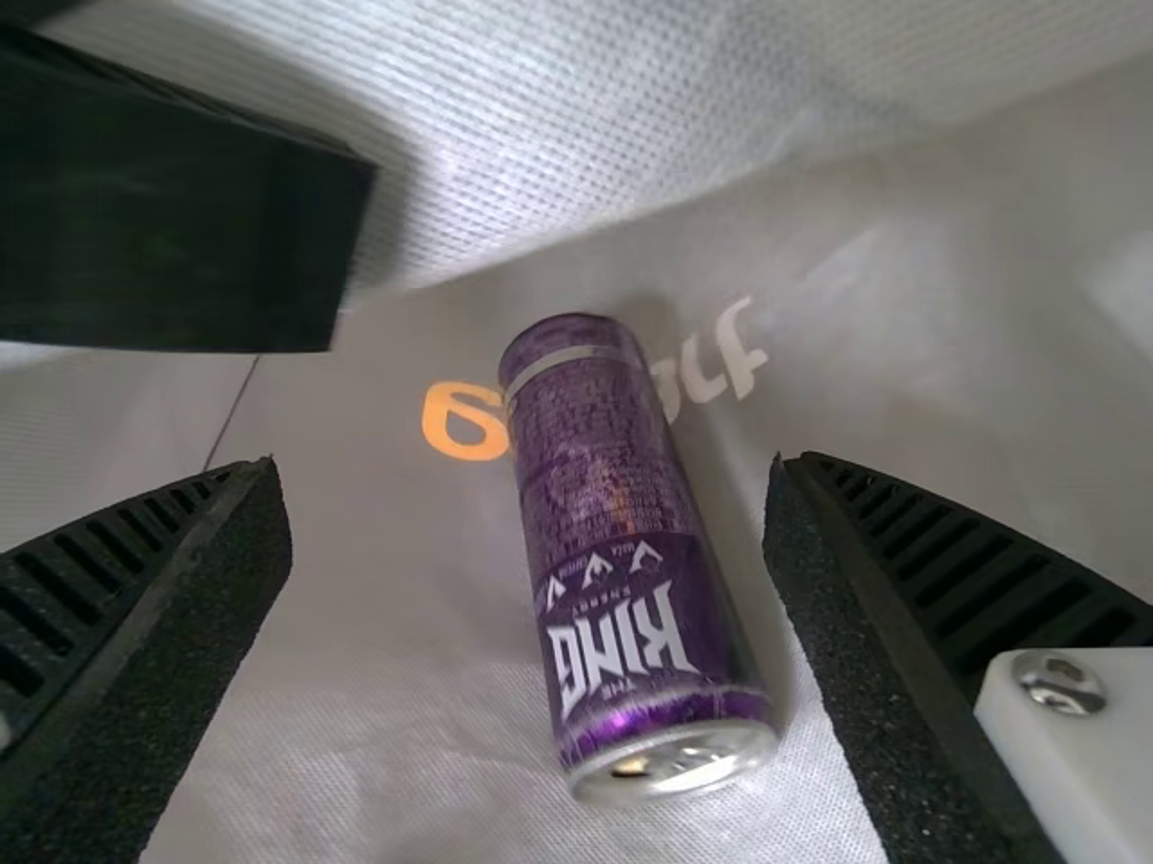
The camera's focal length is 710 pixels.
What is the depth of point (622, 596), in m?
0.173
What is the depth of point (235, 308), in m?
0.071
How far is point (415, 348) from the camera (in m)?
0.298
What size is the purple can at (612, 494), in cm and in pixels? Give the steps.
Physical span ≈ 15.1 cm
Edges: (574, 314), (676, 792)
Apparent span = √((676 - 574)² + (792 - 314)²) = 489 px
